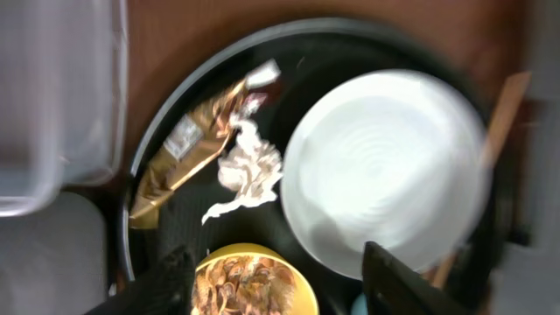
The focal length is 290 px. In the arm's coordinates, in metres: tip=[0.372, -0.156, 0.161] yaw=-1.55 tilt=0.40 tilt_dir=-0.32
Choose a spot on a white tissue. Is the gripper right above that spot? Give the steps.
White tissue: pixel (249, 171)
Spot straight below the gripper: (256, 187)
Gap right in the picture ≈ -0.005 m
Gap up in the picture ≈ 0.013 m
Picture right, in the arm's axes = (cos(yaw), sin(yaw)) = (cos(-1.55), sin(-1.55)) = (0.021, -1.000)
Picture up, in the arm's axes = (-sin(yaw), cos(yaw)) = (1.000, 0.021)
Move = gap right × picture right + gap up × picture up = -0.005 × (0.021, -1.000) + 0.013 × (1.000, 0.021) = (0.013, 0.005) m
Target = tip + move = (0.372, -0.156) + (0.013, 0.005) = (0.385, -0.151) m
Length of the move = √(0.013² + 0.005²) = 0.014 m
Lined up (within 0.02 m)? 0.014 < 0.02, so yes
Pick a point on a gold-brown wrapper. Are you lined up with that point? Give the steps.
Gold-brown wrapper: pixel (191, 150)
Spot straight below the gripper: (256, 187)
Gap right in the picture ≈ -0.050 m
Gap up in the picture ≈ 0.028 m
Picture right, in the arm's axes = (cos(yaw), sin(yaw)) = (cos(-1.55), sin(-1.55)) = (0.021, -1.000)
Picture up, in the arm's axes = (-sin(yaw), cos(yaw)) = (1.000, 0.021)
Move = gap right × picture right + gap up × picture up = -0.050 × (0.021, -1.000) + 0.028 × (1.000, 0.021) = (0.027, 0.051) m
Target = tip + move = (0.372, -0.156) + (0.027, 0.051) = (0.399, -0.105) m
Length of the move = √(0.027² + 0.051²) = 0.058 m
Lined up (within 0.02 m)? 0.058 ≥ 0.02, so no
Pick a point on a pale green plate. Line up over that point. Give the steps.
Pale green plate: pixel (385, 171)
Spot straight below the gripper: (256, 187)
Gap right in the picture ≈ 0.123 m
Gap up in the picture ≈ 0.008 m
Picture right, in the arm's axes = (cos(yaw), sin(yaw)) = (cos(-1.55), sin(-1.55)) = (0.021, -1.000)
Picture up, in the arm's axes = (-sin(yaw), cos(yaw)) = (1.000, 0.021)
Move = gap right × picture right + gap up × picture up = 0.123 × (0.021, -1.000) + 0.008 × (1.000, 0.021) = (0.011, -0.123) m
Target = tip + move = (0.372, -0.156) + (0.011, -0.123) = (0.383, -0.279) m
Length of the move = √(0.011² + (-0.123)²) = 0.123 m
Already lined up (within 0.02 m)? 0.123 ≥ 0.02, so no
